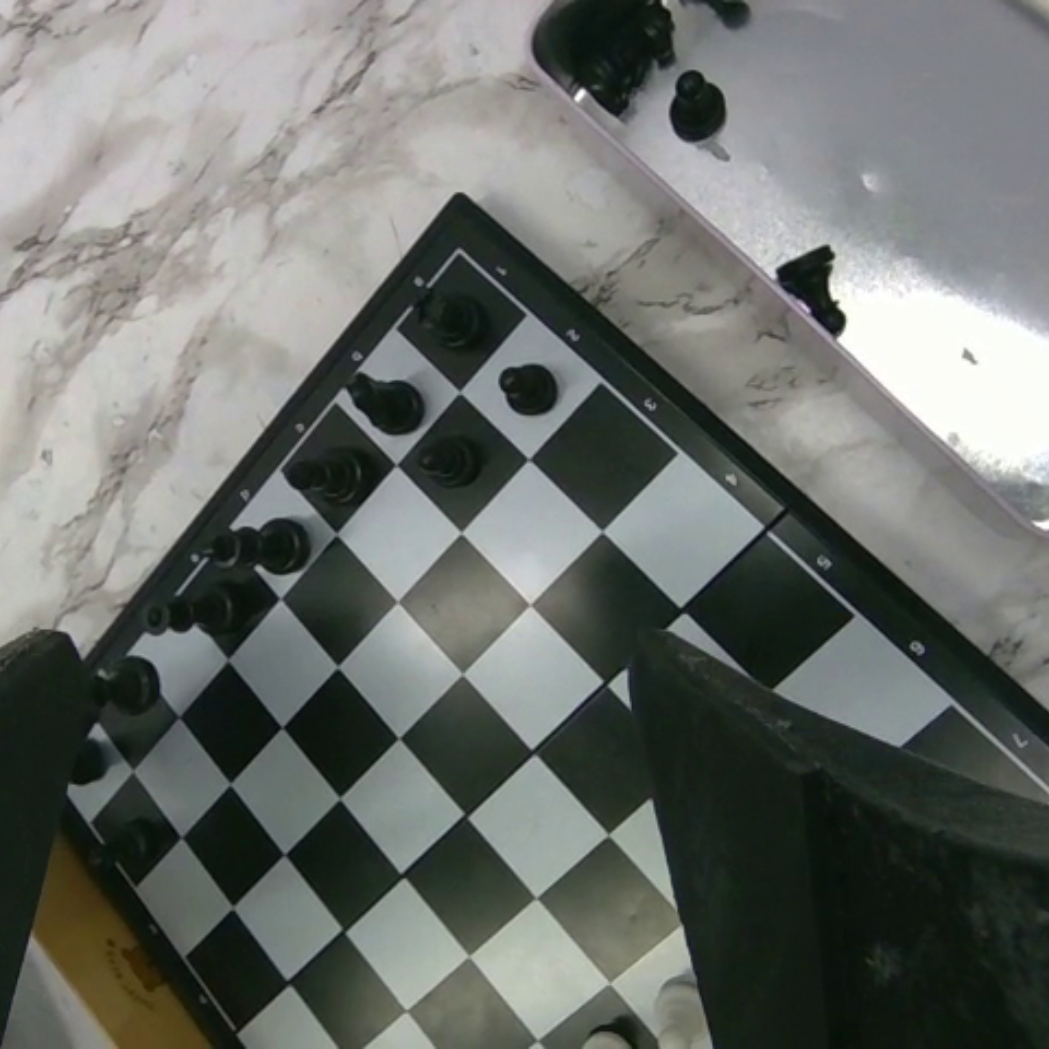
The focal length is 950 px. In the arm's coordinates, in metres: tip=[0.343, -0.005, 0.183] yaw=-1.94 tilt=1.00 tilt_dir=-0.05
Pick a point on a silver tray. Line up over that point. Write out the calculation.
Silver tray: pixel (1032, 162)
Going straight down, the gripper lands at: (594, 616)
Gap right in the picture ≈ 0.117 m
Gap up in the picture ≈ 0.119 m
Picture right, in the arm's axes = (cos(yaw), sin(yaw)) = (cos(-1.94), sin(-1.94)) = (-0.361, -0.933)
Picture up, in the arm's axes = (-sin(yaw), cos(yaw)) = (0.933, -0.361)
Move = gap right · picture right + gap up · picture up = 0.117 · (-0.361, -0.933) + 0.119 · (0.933, -0.361) = (0.069, -0.152) m
Goal = tip + move = (0.343, -0.005) + (0.069, -0.152) = (0.412, -0.157) m
Distance to move = √(0.069² + (-0.152)²) = 0.167 m
Already lined up (within 0.02 m)? 0.167 ≥ 0.02, so no
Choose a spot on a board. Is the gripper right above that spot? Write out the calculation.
Board: pixel (363, 824)
Going straight down, the gripper lands at: (594, 616)
Gap right in the picture ≈ -0.080 m
Gap up in the picture ≈ -0.071 m
Picture right, in the arm's axes = (cos(yaw), sin(yaw)) = (cos(-1.94), sin(-1.94)) = (-0.361, -0.933)
Picture up, in the arm's axes = (-sin(yaw), cos(yaw)) = (0.933, -0.361)
Move = gap right · picture right + gap up · picture up = -0.080 · (-0.361, -0.933) + (-0.071) · (0.933, -0.361) = (-0.037, 0.100) m
Goal = tip + move = (0.343, -0.005) + (-0.037, 0.100) = (0.306, 0.095) m
Distance to move = √((-0.037)² + 0.100²) = 0.107 m
Lined up (within 0.02 m)? 0.107 ≥ 0.02, so no
